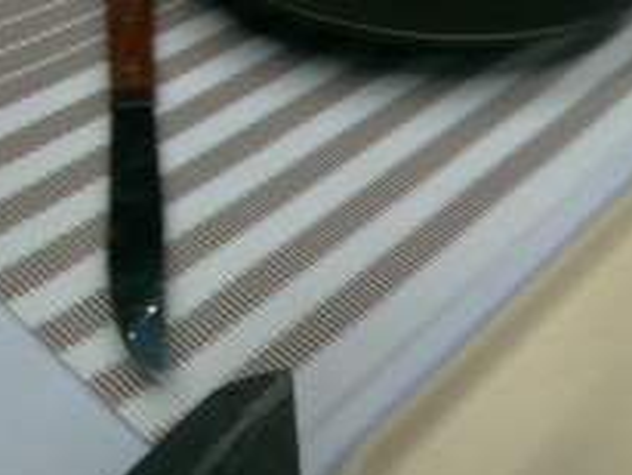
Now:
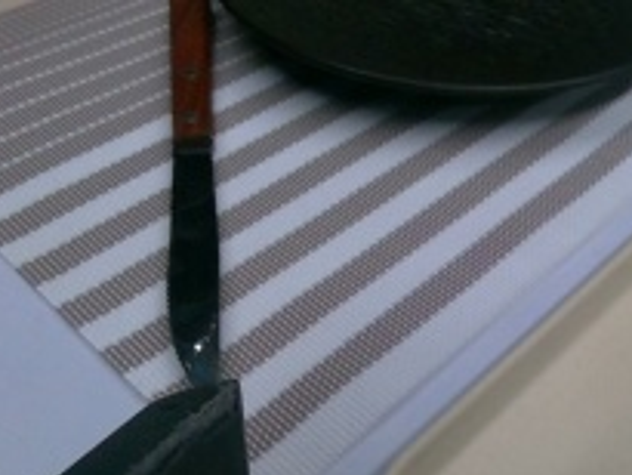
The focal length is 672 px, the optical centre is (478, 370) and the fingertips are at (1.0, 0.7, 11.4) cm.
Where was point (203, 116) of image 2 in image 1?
[144, 64]
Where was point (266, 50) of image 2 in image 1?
out of view
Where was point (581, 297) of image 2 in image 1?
[555, 265]
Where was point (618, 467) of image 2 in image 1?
[591, 446]
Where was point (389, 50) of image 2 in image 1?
out of view
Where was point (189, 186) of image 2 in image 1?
[130, 143]
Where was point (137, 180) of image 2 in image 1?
[70, 136]
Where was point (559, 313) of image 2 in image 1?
[533, 281]
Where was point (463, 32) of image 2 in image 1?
out of view
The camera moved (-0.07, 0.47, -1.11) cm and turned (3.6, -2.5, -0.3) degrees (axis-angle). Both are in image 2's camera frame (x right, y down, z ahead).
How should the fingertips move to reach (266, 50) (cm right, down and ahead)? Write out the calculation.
Same point in image 1: out of view, so can't triangulate
Depth by eye ≈ 27.4 cm
Right of the camera ≈ -8.7 cm
Down from the camera ≈ -13.2 cm
Offset = (right, down, depth) − fingertips = (-8.7, -13.2, 27.4) − (1.0, 0.7, 11.4) = (-9.7, -13.9, 16.0) cm
Between the fingers? no
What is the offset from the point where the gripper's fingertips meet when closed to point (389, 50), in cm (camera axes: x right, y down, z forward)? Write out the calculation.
Same point in image 1: out of view, so can't triangulate
Depth by eye ≈ 25.6 cm
Right of the camera = (x − centre x) × depth / focal length = (389 − 478) × 25.6 / 672 = -3.4 cm
Down from the camera = (y − centre y) × depth / focal length = (50 − 370) × 25.6 / 672 = -12.2 cm
Offset = (right, down, depth) − fingertips = (-3.4, -12.2, 25.6) − (1.0, 0.7, 11.4) = (-4.4, -12.9, 14.2) cm
Between the fingers? no
